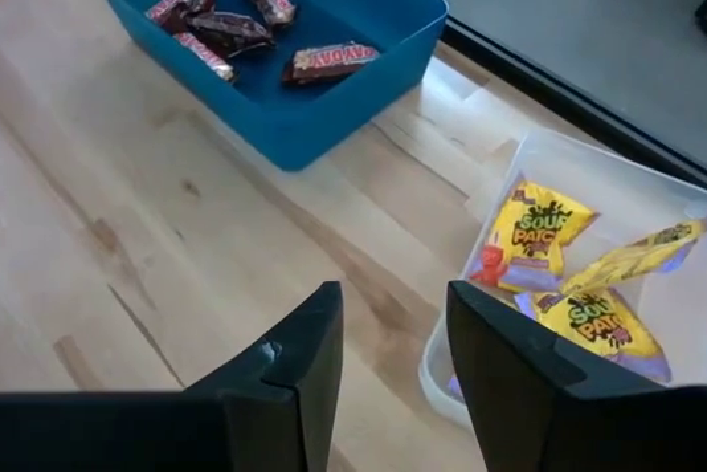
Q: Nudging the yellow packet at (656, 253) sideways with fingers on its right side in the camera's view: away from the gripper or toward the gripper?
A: Toward the gripper.
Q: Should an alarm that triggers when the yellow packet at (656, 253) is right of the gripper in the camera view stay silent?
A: No.
